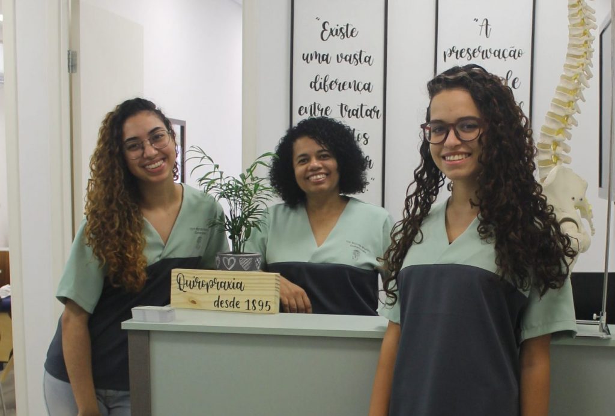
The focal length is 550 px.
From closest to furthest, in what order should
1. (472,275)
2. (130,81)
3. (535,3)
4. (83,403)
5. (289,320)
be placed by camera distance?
1. (472,275)
2. (289,320)
3. (83,403)
4. (535,3)
5. (130,81)

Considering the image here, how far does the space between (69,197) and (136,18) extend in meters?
1.14

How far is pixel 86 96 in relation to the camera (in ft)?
7.94

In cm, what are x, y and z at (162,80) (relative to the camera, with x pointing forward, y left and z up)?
(338, 89, 79)

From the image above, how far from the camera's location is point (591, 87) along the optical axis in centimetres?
223

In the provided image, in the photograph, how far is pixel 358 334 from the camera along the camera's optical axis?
105 centimetres

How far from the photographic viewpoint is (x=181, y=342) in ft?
3.64

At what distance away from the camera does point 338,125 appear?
5.56ft

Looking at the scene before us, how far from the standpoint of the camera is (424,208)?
1.09m

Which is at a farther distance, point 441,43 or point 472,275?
point 441,43

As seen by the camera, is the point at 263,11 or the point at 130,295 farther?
the point at 263,11

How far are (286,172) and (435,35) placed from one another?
3.50 ft

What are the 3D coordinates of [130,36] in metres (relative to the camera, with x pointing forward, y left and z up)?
(2.75, 0.89, 0.86)

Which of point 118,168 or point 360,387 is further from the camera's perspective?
point 118,168

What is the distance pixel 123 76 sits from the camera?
8.76 ft

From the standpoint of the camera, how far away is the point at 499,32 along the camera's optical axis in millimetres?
2287

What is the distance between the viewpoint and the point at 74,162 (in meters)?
2.42

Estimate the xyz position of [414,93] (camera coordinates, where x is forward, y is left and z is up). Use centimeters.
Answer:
(237, -46, 49)

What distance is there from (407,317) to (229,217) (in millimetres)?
782

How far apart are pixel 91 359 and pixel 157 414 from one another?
0.36 m

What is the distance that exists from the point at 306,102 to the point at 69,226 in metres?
1.18

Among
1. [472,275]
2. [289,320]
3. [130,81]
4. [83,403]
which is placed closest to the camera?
[472,275]

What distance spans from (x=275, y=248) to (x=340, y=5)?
129cm
